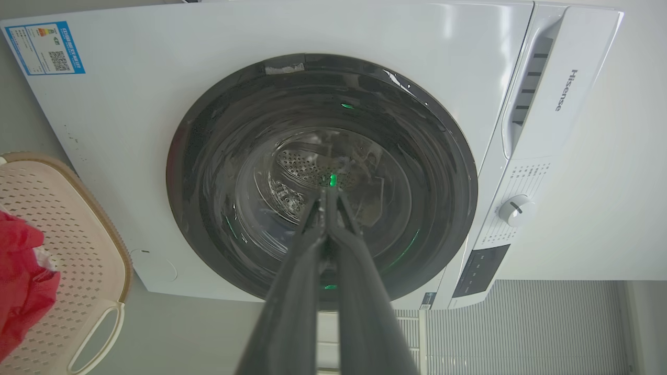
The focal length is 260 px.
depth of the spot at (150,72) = 13.9 inches.
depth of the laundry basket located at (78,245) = 16.7 inches.
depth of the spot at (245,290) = 21.2 inches.
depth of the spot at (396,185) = 17.2 inches.
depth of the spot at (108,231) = 16.4 inches.
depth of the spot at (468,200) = 15.7 inches.
